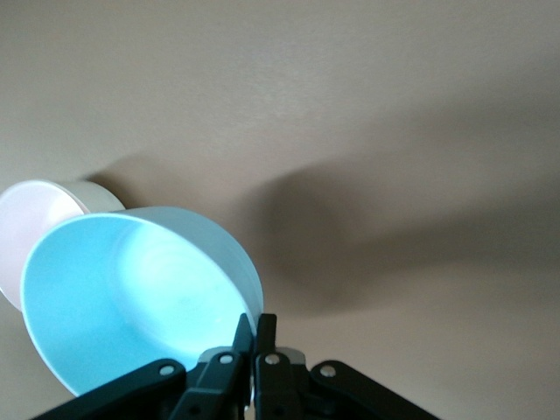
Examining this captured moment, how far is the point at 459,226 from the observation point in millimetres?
229

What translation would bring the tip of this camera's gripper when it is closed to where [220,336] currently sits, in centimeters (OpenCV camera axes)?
(-2.5, 1.3, 3.1)

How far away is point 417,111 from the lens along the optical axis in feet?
0.710

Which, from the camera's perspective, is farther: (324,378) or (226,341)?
(226,341)

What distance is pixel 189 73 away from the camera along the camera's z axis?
26.2 cm

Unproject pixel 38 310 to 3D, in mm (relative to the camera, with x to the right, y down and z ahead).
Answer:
(-119, 48, 164)

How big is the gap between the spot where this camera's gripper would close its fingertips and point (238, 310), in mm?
29

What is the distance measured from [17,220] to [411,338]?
1.179 ft

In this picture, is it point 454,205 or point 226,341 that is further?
point 454,205

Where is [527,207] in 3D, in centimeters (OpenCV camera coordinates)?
(15.5, -0.2, 21.2)

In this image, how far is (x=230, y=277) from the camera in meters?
0.137

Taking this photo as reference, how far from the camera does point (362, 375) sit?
10.8 centimetres

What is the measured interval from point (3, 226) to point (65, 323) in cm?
19.6

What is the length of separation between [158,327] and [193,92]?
0.576ft

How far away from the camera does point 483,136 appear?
8.21 inches

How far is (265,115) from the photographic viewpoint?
0.827 feet

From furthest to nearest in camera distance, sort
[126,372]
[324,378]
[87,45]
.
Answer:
[87,45]
[126,372]
[324,378]

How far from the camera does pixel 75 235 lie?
0.164 meters

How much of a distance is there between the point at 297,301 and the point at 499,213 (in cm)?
16.5

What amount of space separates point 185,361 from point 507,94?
247 millimetres

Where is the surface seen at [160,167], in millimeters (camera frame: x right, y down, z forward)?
(-107, -39, 298)

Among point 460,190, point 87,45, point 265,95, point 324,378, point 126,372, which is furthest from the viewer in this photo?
point 87,45

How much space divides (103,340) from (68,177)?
0.220m

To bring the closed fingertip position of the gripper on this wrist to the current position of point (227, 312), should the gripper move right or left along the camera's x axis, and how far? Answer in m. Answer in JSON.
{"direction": "left", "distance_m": 0.020}

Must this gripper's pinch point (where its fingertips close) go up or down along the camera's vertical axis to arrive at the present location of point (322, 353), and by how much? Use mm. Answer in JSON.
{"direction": "down", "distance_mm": 66}

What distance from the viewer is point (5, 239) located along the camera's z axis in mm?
310
